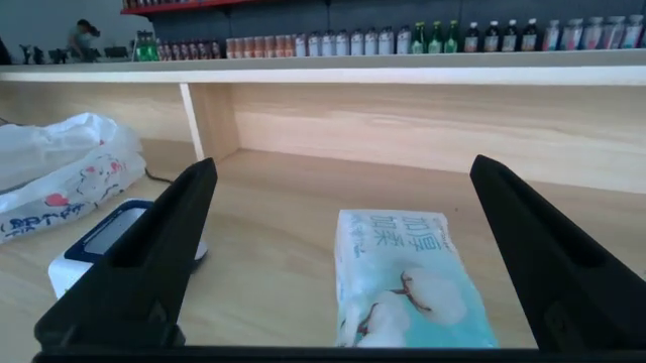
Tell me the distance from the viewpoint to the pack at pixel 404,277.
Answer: around 0.219 m
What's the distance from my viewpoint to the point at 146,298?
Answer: around 0.073 m
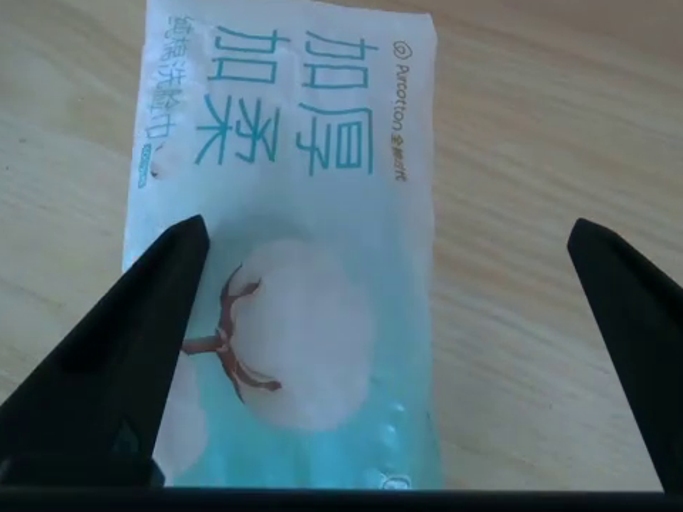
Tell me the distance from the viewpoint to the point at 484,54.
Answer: around 0.221 m
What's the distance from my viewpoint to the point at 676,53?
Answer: around 0.219 m
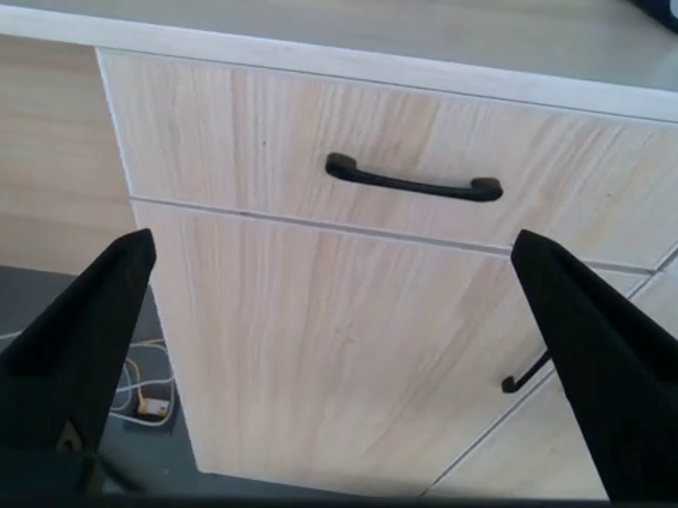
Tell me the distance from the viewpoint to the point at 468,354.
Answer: around 0.517 m
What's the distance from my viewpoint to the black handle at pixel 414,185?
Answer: around 0.330 m
